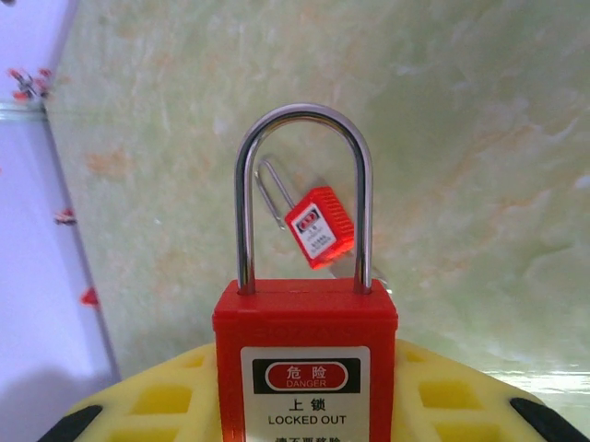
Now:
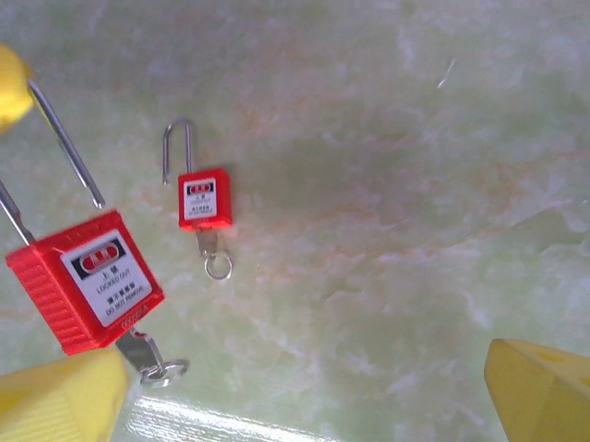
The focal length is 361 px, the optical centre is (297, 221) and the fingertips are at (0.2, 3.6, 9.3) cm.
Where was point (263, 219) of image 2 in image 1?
[389, 215]
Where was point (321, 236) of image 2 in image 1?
[469, 197]
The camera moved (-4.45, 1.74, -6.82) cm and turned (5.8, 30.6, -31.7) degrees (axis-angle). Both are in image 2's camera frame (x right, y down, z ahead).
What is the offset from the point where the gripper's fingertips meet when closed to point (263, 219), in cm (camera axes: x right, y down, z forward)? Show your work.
In image 1: (389, 215)
Lens distortion: small
Corrected for the turn = (389, 215) rotated by (-5.8, -30.6, 31.7) degrees = (180, 247)
Disparity in x = 180 - 263 = -83 px
Pixels from centre = 180 - 297 = -117 px
Depth = (focal length * move right - pixels from centre * move ahead) / disparity = (361 * (-4.45) - (-117) * (-6.82)) / (-83) = (-1606.45 - 797.94) / (-83) = -2404.39 / (-83) = 29.0 cm
Right of the camera = (x - centre x) * depth / focal length = (263 - 297) * 29.0 / 361 = -2.7 cm
Down from the camera = (y - centre y) * depth / focal length = (219 - 221) * 29.0 / 361 = -0.2 cm
From the fingertips = (right, down, depth) - fingertips = (-2.7, -0.2, 29.0) - (0.2, 3.6, 9.3) = (-2.9, -3.8, 19.7) cm
Between the fingers? no
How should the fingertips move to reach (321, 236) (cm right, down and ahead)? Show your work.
In image 1: (469, 197)
Lens distortion: small
Corrected for the turn = (469, 197) rotated by (-5.8, -30.6, 31.7) degrees = (252, 269)
Disparity in x = 252 - 321 = -69 px
Pixels from centre = 252 - 297 = -45 px
Depth = (focal length * move right - pixels from centre * move ahead) / disparity = (361 * (-4.45) - (-45) * (-6.82)) / (-69) = (-1606.45 - 306.9) / (-69) = -1913.35 / (-69) = 27.7 cm
Right of the camera = (x - centre x) * depth / focal length = (321 - 297) * 27.7 / 361 = 1.8 cm
Down from the camera = (y - centre y) * depth / focal length = (236 - 221) * 27.7 / 361 = 1.2 cm
From the fingertips = (right, down, depth) - fingertips = (1.8, 1.2, 27.7) - (0.2, 3.6, 9.3) = (1.6, -2.4, 18.4) cm
Between the fingers? no
